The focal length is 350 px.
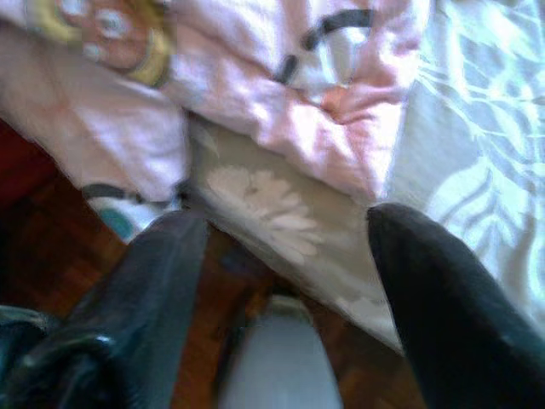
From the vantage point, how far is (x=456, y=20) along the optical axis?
285 millimetres

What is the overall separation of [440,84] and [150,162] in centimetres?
23.5

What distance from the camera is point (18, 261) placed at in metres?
0.88

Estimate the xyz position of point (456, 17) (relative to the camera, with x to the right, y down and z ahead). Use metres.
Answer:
(0.158, -0.154, 0.286)

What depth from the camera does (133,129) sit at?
0.810 ft

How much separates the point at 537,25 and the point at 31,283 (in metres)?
1.10

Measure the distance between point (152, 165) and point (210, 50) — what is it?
9.3cm

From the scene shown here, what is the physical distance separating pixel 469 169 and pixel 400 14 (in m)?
0.12

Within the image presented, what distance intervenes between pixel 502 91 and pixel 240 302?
0.69 metres

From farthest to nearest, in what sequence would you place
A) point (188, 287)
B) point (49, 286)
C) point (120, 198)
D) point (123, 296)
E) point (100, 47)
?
point (49, 286), point (120, 198), point (100, 47), point (188, 287), point (123, 296)

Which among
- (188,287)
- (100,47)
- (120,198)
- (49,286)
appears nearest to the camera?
(188,287)

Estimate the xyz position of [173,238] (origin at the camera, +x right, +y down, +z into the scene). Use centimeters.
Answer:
(-2.1, 0.8, 7.5)

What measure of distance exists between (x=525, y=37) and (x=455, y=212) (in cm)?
18.0

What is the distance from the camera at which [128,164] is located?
9.85 inches

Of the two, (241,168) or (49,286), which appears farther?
(49,286)

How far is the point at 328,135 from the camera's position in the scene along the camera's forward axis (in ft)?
0.74

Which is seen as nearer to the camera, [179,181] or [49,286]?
[179,181]

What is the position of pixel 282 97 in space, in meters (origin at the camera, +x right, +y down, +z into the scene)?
(0.008, -0.069, 0.230)

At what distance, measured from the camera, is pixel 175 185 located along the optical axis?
274mm

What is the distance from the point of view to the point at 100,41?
0.698 ft

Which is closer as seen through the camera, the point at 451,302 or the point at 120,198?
the point at 451,302

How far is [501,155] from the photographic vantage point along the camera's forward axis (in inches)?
10.39

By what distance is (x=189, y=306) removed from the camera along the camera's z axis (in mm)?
83
